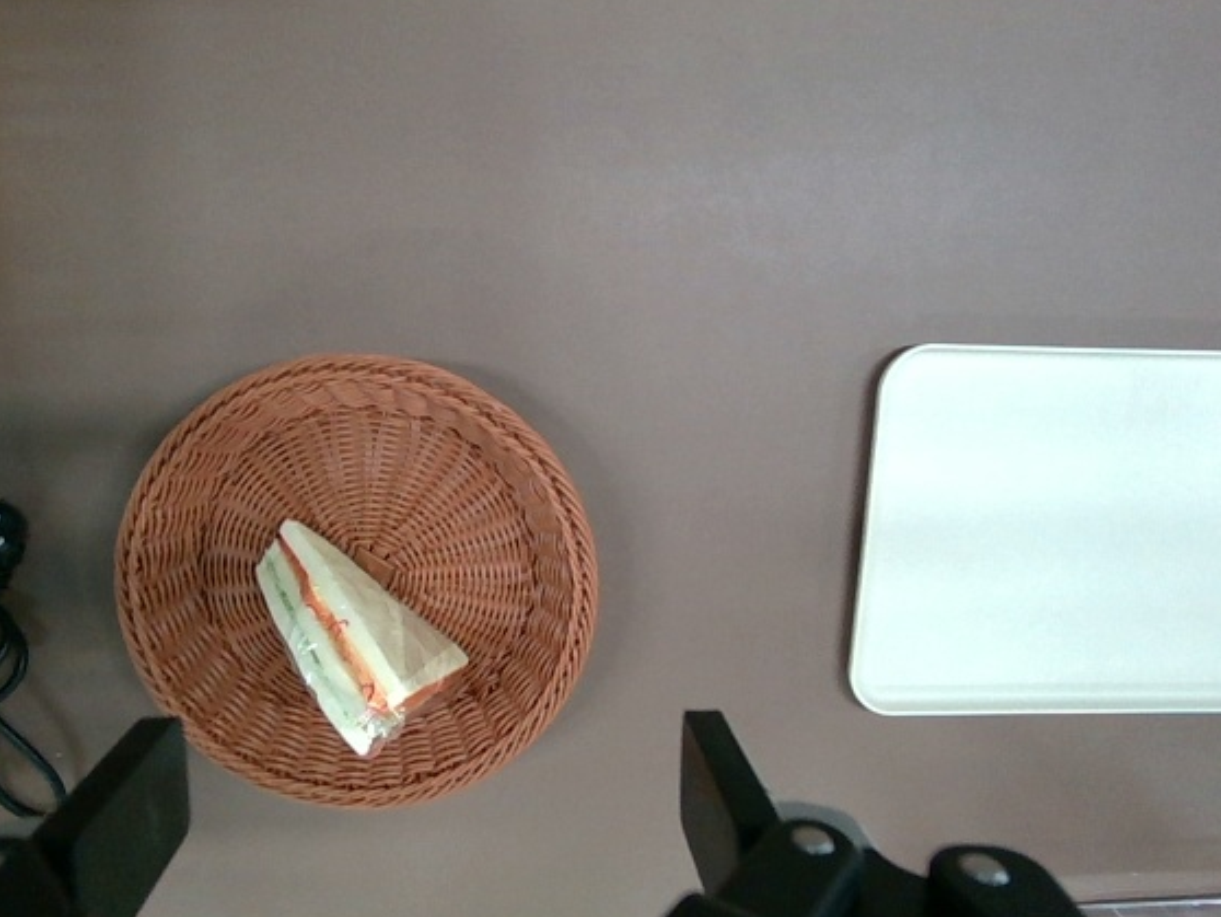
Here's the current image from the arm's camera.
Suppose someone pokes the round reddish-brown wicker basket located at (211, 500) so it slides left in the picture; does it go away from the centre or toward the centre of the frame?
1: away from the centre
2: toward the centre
1
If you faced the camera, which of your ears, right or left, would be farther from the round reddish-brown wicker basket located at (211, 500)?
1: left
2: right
1
